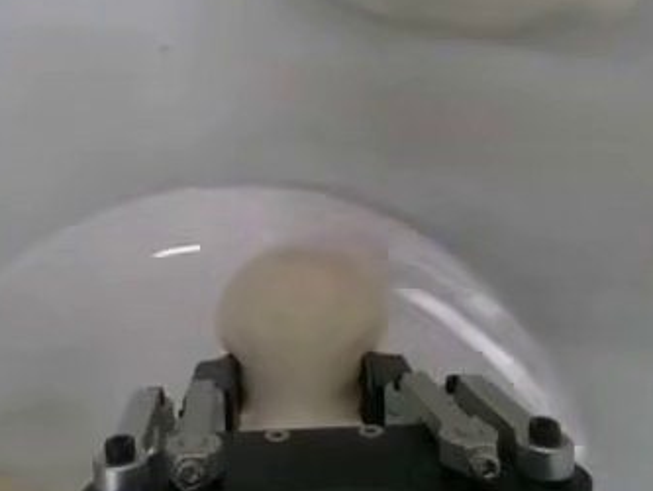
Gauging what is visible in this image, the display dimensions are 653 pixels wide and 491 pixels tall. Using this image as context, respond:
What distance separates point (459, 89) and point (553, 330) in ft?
0.403

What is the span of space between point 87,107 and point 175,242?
77 millimetres

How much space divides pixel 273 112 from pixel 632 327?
198 millimetres

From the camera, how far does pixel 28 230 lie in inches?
11.11

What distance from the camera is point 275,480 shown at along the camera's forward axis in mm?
146

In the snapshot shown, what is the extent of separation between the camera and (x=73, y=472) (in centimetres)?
27.2

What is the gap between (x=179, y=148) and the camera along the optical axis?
0.295 meters

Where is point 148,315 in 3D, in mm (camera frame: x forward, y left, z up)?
(279, 78, -30)

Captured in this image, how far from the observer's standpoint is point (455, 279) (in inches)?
11.77

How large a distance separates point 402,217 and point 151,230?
116mm

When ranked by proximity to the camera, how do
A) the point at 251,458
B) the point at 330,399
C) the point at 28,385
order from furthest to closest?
the point at 28,385, the point at 330,399, the point at 251,458

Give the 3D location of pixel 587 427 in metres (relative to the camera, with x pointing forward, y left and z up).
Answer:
(0.315, -0.120, -0.084)

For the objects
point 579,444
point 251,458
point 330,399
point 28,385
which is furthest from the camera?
point 579,444

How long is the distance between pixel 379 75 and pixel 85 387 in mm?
197

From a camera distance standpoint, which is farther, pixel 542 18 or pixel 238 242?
pixel 542 18

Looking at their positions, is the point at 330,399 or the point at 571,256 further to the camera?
the point at 571,256

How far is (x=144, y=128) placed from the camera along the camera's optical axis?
29.3cm

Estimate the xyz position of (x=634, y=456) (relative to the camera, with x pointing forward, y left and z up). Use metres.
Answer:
(0.318, -0.142, -0.097)

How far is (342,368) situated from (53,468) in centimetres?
14.3

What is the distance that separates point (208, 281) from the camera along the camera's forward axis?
282 mm

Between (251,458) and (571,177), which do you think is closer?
(251,458)

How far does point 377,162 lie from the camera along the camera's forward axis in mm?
310

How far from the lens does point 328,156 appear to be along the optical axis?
307 millimetres
